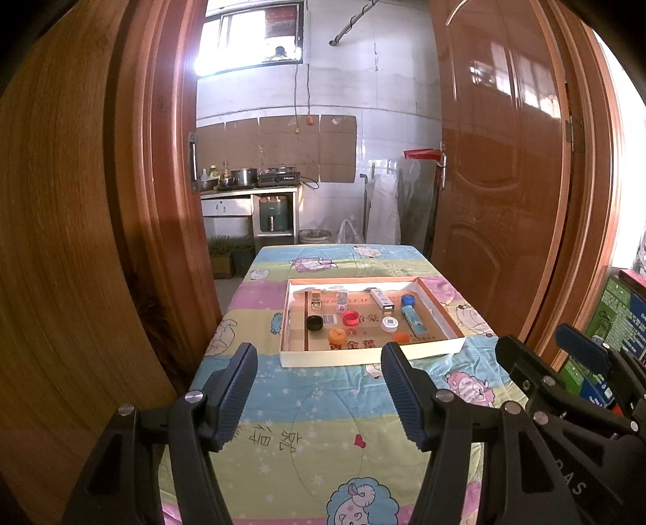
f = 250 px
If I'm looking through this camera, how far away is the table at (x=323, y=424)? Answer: 26.6 cm
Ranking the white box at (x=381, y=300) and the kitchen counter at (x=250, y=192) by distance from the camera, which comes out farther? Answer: the kitchen counter
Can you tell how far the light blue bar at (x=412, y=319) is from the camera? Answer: 43.4 cm
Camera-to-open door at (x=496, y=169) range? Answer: 63.8 cm
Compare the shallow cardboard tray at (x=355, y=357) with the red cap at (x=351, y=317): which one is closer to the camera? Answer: the shallow cardboard tray
